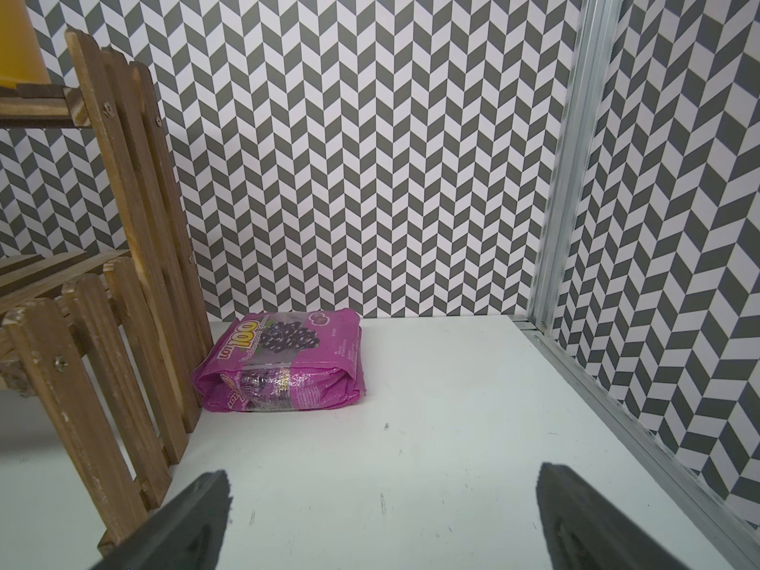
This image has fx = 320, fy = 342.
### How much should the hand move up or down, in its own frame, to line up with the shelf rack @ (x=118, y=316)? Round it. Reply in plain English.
In the end effector's frame, the vertical correction needed to align with the shelf rack @ (x=118, y=316) is 2 centimetres down.

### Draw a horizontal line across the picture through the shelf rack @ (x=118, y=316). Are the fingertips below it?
Yes.

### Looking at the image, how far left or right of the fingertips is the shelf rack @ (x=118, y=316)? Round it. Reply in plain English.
Approximately 17 centimetres left.

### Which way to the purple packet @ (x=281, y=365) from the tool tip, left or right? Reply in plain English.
The answer is left.

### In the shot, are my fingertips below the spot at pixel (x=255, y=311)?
Yes.

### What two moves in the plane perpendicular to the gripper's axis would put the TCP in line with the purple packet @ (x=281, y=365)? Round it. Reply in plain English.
Move the gripper 8 centimetres left and 11 centimetres down.

